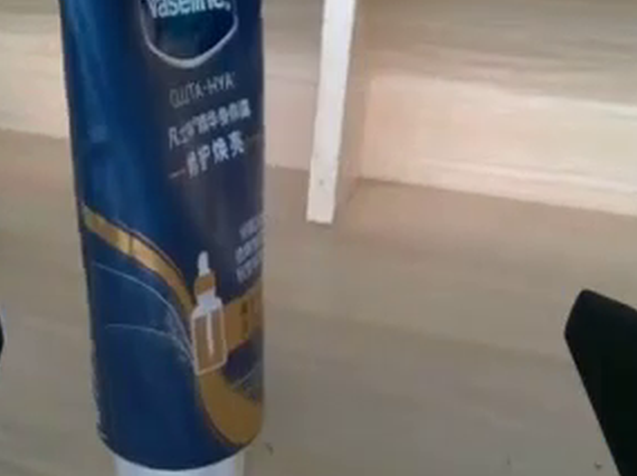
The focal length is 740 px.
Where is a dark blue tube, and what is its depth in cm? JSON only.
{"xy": [173, 213], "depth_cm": 18.7}
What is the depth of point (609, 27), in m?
0.416
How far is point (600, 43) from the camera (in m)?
0.422
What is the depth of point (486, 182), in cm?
49.1
